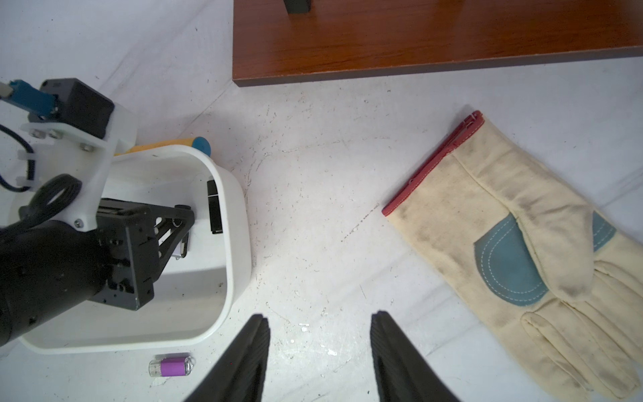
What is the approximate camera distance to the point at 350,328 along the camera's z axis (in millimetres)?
235

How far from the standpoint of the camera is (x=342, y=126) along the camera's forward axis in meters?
0.25

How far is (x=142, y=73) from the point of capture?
292 millimetres

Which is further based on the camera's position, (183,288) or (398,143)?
(183,288)

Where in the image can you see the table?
(313, 208)

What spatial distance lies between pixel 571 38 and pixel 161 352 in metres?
0.52

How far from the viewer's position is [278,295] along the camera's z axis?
0.25 m

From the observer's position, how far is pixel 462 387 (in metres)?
0.22

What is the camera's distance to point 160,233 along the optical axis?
9.00 inches

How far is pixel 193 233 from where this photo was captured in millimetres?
267

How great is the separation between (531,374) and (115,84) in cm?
55.5

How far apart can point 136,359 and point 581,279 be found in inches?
18.41

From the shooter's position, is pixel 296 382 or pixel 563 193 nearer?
pixel 563 193

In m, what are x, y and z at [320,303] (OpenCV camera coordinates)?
(0.003, 0.105, 0.241)

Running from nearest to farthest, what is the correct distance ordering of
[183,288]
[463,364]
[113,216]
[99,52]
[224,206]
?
[113,216], [224,206], [463,364], [183,288], [99,52]

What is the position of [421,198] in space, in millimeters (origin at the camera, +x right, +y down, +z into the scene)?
(102, 1, 221)

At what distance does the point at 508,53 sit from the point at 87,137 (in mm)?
340

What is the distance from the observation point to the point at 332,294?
240 mm

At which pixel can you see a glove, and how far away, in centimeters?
[505, 244], 21.0 centimeters
